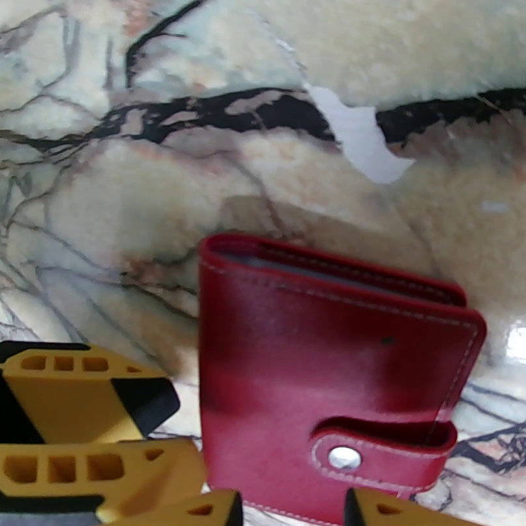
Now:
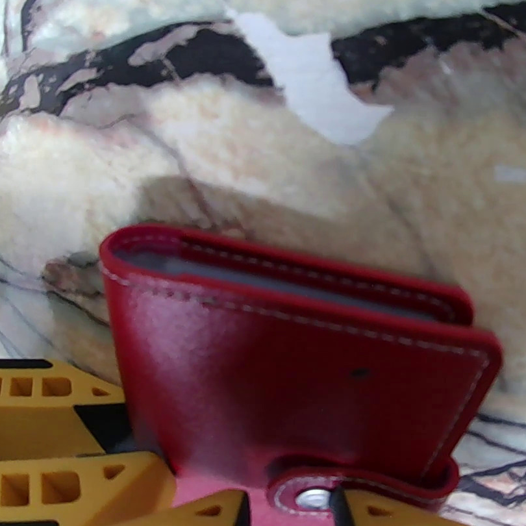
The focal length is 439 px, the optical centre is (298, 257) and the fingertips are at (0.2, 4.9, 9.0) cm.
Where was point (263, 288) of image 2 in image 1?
[322, 279]
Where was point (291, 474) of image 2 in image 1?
[327, 430]
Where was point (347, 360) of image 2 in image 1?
[378, 330]
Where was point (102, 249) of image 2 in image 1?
[198, 248]
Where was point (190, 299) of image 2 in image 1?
[269, 286]
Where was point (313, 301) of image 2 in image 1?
[357, 288]
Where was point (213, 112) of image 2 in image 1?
[290, 155]
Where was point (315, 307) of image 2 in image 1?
[358, 292]
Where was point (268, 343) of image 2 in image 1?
[322, 318]
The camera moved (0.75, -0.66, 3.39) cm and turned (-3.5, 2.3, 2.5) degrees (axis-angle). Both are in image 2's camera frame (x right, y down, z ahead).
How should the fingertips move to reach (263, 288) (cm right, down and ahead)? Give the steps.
Match in image 1: (322, 279)
Lens distortion: small
With the camera's turn undone = (322, 279) rotated by (3.5, -2.3, -2.5) degrees = (305, 251)
Parallax in x = 305 - 263 = 42 px
Pixels from centre = 305 - 298 = 7 px
Depth = (focal length * move right - pixels from centre * move ahead) / parallax = (439 * 0.75 - 7 * 3.39) / 42 = (329.25 - 23.73) / 42 = 305.52 / 42 = 7.3 cm
Right of the camera = (x - centre x) * depth / focal length = (263 - 298) * 7.3 / 439 = -0.6 cm
Down from the camera = (y - centre y) * depth / focal length = (288 - 257) * 7.3 / 439 = 0.5 cm
Offset = (right, down, depth) - fingertips = (-0.6, 0.5, 7.3) - (0.2, 4.9, 9.0) = (-0.8, -4.4, -1.7) cm
Between the fingers? no
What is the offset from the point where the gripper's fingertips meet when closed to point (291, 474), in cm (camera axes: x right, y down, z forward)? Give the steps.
Match in image 1: (327, 430)
Lens distortion: too large to triangulate
Depth: about 8.5 cm
Right of the camera: about -0.1 cm
Down from the camera: about 4.6 cm
Offset = (right, down, depth) - fingertips = (-0.1, 4.6, 8.5) - (0.2, 4.9, 9.0) = (-0.3, -0.3, -0.5) cm
Between the fingers? yes
